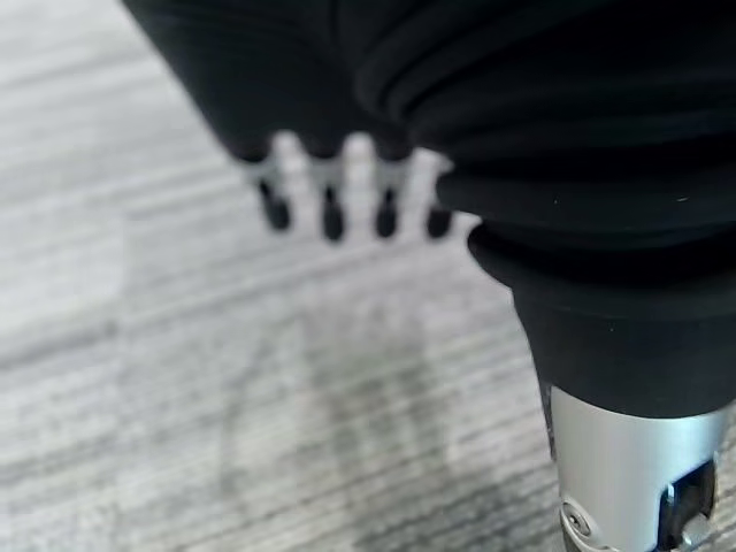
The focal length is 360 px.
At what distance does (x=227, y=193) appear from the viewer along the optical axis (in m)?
0.318

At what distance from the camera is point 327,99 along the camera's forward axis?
9.7 centimetres

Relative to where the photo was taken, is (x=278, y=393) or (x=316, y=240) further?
(x=316, y=240)

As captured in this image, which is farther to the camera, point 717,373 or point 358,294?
point 358,294

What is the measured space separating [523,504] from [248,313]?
0.657 feet

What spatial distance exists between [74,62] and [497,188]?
616 mm

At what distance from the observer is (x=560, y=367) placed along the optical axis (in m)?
0.081

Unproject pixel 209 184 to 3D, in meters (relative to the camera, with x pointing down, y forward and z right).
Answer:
(-0.101, 0.324, -0.149)

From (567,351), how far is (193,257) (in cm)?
27.5

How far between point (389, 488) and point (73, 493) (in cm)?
17.1

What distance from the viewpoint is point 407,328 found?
0.239 metres

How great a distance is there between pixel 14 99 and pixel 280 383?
18.92 inches

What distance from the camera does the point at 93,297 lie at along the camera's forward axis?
0.856 ft

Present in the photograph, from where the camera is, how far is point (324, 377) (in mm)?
223

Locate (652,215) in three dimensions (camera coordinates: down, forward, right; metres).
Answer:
(-0.011, 0.050, 0.039)

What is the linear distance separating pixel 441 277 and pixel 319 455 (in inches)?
5.62

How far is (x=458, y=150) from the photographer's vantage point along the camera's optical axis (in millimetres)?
68

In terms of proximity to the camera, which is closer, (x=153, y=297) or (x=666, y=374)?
(x=666, y=374)

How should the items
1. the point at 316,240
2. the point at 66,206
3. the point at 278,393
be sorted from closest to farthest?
the point at 278,393 < the point at 316,240 < the point at 66,206

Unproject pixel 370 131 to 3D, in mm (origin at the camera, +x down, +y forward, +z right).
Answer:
(-52, 113, -2)

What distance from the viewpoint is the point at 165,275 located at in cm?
27.0

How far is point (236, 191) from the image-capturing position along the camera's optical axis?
31.9cm

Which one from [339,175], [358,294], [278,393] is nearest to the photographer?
[339,175]
